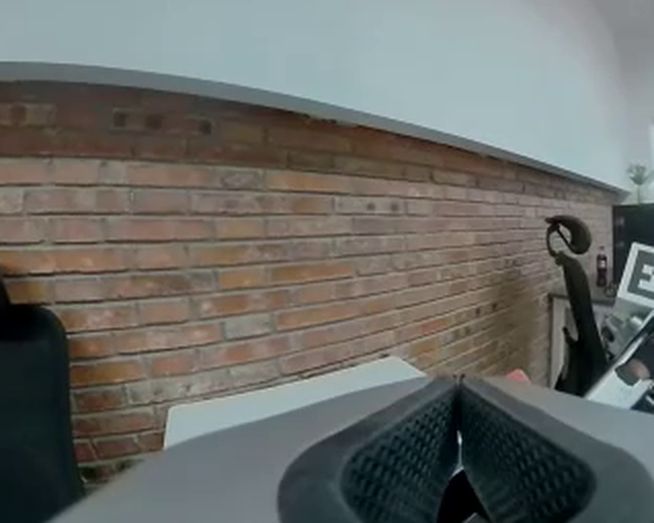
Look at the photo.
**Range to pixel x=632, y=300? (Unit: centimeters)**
16.5

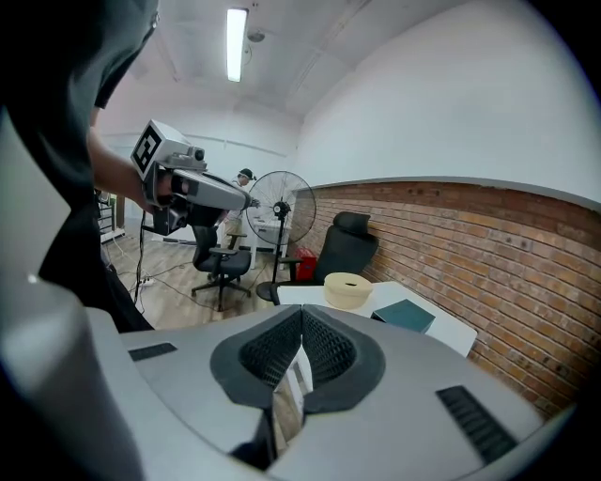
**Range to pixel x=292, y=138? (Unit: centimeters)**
280.4

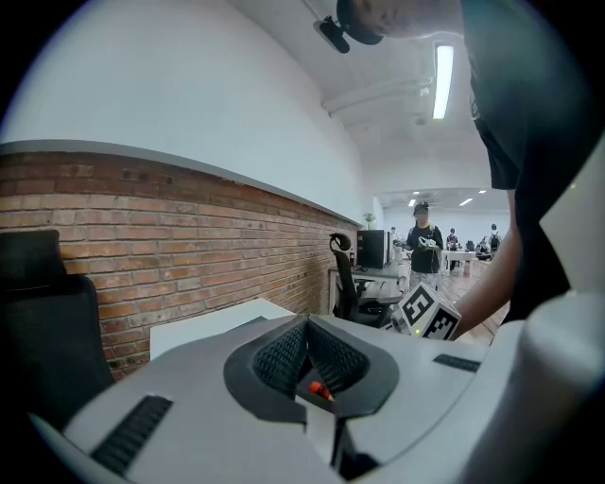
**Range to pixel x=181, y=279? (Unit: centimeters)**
52.8

